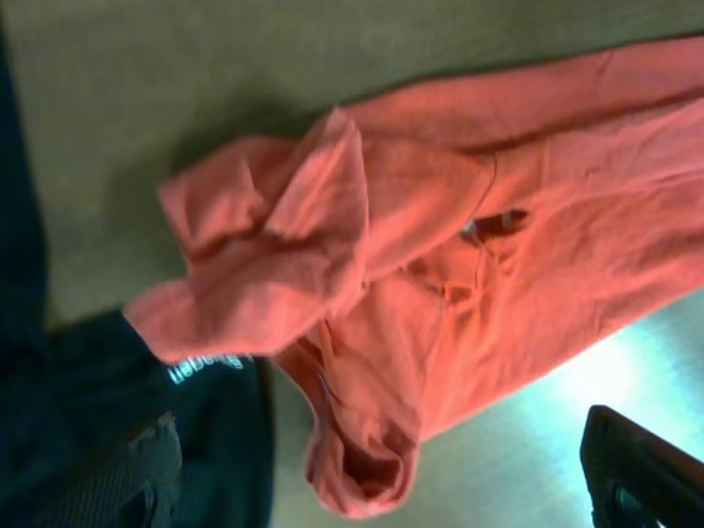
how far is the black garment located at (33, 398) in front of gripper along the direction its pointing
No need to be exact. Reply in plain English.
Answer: About 5 inches.
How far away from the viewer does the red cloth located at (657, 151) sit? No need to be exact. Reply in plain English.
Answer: 13 inches or so.
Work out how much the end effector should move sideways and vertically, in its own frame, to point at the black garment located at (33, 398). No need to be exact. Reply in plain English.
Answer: In the end effector's frame, pointing the fingers straight at the black garment located at (33, 398) calls for a shift of 8 inches left and 4 inches down.
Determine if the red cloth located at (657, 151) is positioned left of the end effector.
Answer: nope
